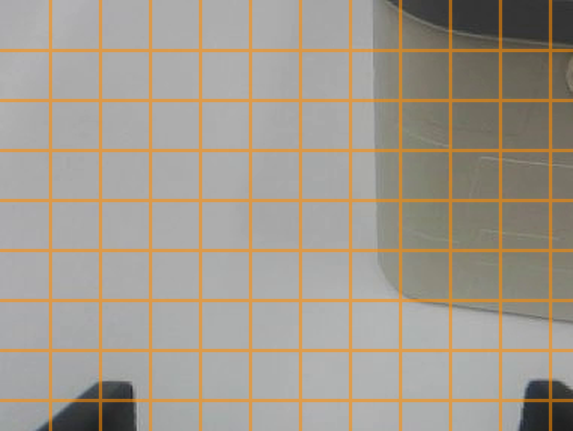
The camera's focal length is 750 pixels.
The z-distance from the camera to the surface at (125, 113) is 537mm.
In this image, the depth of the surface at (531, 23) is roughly 249mm.
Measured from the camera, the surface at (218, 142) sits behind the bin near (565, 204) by 191mm.
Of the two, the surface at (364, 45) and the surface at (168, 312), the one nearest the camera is the surface at (168, 312).
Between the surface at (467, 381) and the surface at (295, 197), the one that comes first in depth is the surface at (467, 381).
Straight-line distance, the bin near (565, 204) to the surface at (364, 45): 288mm.
